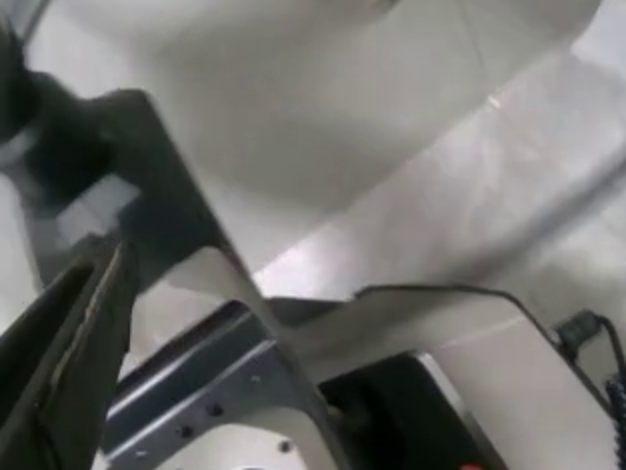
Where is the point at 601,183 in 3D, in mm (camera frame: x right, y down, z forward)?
(352, -63, 788)

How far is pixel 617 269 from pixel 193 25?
545 millimetres

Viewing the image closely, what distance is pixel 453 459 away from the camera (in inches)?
21.12

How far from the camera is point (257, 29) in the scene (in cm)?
73.9

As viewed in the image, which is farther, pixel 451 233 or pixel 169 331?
pixel 451 233

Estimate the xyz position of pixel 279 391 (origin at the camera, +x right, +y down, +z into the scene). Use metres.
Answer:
(-0.022, 0.103, 0.427)

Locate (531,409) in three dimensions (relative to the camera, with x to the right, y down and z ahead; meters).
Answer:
(0.184, 0.147, 0.538)

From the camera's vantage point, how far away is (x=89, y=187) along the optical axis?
0.469 m

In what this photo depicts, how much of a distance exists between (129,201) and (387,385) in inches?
10.72

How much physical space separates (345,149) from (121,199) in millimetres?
479

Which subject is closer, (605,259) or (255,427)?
(255,427)

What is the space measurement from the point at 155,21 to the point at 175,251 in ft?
1.084

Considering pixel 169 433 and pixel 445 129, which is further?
pixel 445 129

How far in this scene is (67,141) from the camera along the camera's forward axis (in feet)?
1.449

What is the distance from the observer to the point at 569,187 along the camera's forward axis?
80.9 cm

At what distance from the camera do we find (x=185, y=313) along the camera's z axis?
43.5 centimetres

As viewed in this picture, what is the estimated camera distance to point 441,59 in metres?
0.857

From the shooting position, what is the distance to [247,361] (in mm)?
430

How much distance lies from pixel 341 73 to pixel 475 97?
0.214m

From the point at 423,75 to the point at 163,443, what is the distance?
0.613 meters

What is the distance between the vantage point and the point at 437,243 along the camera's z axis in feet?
2.884
